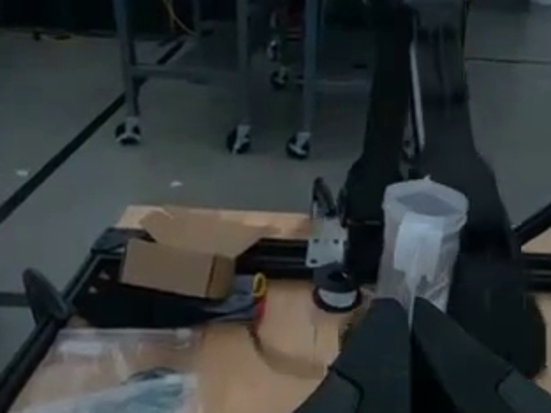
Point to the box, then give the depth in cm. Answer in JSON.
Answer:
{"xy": [180, 269], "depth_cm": 65.3}

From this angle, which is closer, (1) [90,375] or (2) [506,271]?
(2) [506,271]

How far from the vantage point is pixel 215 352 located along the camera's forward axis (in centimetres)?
66.9

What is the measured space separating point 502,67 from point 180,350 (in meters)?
4.527

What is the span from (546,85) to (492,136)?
4.259 feet

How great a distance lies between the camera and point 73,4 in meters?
4.839

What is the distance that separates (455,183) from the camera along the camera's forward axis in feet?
1.393

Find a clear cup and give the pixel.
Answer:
[423,236]

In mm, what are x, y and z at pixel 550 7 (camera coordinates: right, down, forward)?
(3089, -2249, 6081)

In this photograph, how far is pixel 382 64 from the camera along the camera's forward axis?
0.591 meters

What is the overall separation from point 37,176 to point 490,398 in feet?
9.437

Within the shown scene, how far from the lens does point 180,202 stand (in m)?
2.507

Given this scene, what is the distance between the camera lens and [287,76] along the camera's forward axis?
3.875m

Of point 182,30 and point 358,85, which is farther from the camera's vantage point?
point 182,30

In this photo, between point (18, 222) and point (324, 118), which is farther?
point (324, 118)

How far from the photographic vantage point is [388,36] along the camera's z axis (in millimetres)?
555

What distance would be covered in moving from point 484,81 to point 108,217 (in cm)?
303.1

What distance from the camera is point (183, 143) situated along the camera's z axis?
308.9 centimetres

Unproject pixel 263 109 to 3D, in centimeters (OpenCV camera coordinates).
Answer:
(-6.0, -58.6, 352.0)
